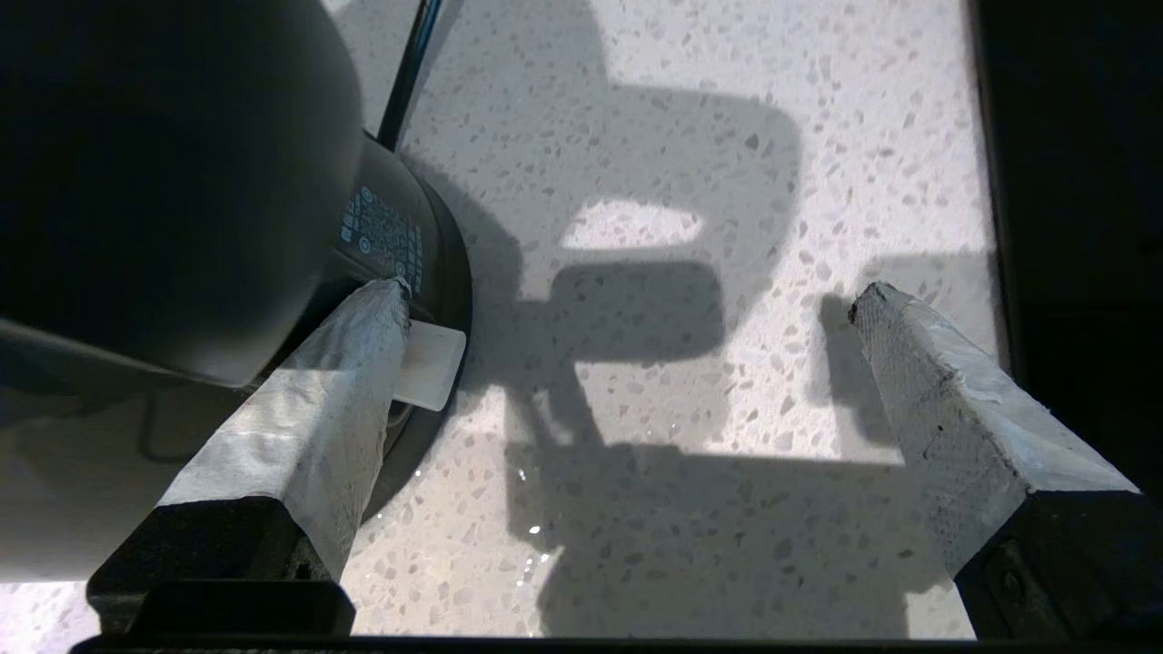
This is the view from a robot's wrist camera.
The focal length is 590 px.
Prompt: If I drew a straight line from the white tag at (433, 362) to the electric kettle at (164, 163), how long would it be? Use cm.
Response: 6.4 cm

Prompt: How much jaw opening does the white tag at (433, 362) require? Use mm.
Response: 11 mm

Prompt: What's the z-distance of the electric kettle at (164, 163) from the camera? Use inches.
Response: 2.5 in

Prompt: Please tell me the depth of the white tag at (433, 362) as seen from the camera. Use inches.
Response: 4.7 in

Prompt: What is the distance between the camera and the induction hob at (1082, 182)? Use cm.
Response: 13.4 cm

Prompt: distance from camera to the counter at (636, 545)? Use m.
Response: 0.143 m

